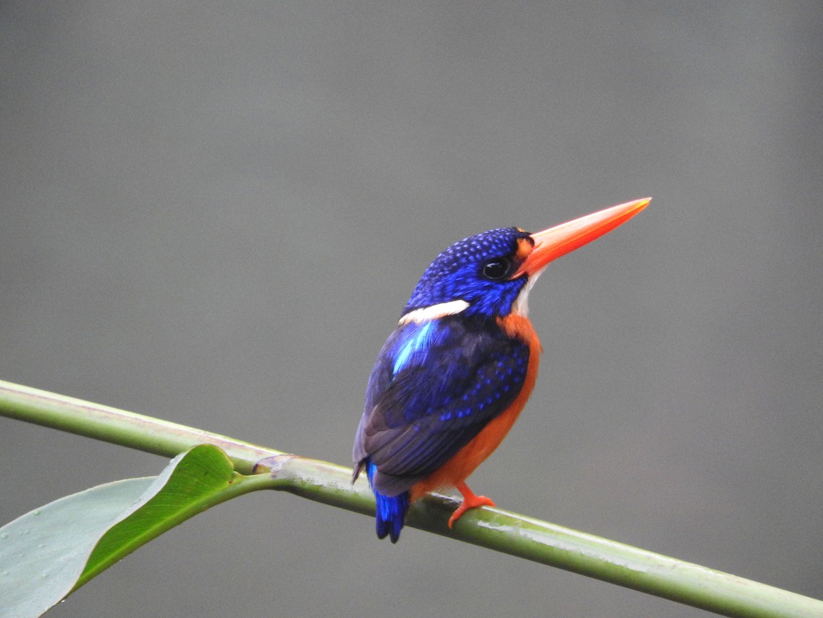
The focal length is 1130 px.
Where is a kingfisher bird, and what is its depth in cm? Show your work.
Pixel: (460, 366)
Edges: (378, 536), (625, 202)
Size in pixels = sqrt((625 - 378)**2 + (536 - 202)**2) = 415 px
Real size ~ 10.7 cm
Depth = focal length * real size / size in pixels = 1130 * 10.7 / 415 = 29.1 cm
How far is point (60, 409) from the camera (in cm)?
24.2
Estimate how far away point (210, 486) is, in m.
0.234
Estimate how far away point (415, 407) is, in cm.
28.0
